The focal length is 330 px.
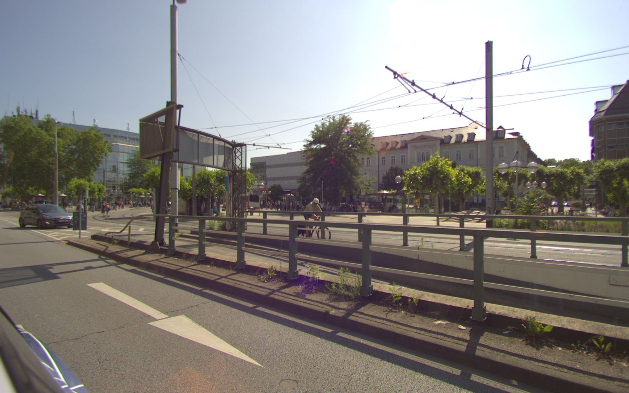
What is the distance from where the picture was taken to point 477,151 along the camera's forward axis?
66.8m

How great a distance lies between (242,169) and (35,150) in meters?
78.0

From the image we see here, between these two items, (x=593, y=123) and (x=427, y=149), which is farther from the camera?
(x=427, y=149)

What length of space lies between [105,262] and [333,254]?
6798 millimetres

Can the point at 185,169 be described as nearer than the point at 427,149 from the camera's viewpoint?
Yes

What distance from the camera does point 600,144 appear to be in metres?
55.0

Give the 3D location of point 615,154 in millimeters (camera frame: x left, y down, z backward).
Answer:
(-50192, -6496, -53647)

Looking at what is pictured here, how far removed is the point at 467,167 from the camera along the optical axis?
6801 centimetres

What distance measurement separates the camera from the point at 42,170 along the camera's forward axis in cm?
5916

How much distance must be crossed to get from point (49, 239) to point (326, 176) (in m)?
37.9

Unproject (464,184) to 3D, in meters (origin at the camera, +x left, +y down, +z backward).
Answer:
(-10.71, -0.71, -22.66)

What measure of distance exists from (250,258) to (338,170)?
39475 mm

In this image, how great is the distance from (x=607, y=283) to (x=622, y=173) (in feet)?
144

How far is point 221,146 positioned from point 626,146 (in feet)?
223

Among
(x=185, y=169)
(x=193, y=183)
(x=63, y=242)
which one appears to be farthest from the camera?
(x=193, y=183)

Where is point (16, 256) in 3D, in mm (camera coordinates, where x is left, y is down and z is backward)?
(9946, 2018, -11087)

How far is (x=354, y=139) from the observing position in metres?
50.0

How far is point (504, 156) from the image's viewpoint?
64063mm

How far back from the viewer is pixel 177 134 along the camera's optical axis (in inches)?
348

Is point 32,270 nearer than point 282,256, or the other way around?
point 32,270

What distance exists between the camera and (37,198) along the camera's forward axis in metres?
76.3

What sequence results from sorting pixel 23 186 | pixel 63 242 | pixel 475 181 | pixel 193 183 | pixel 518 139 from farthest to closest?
pixel 518 139, pixel 23 186, pixel 475 181, pixel 193 183, pixel 63 242

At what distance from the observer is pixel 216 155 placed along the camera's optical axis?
13117mm
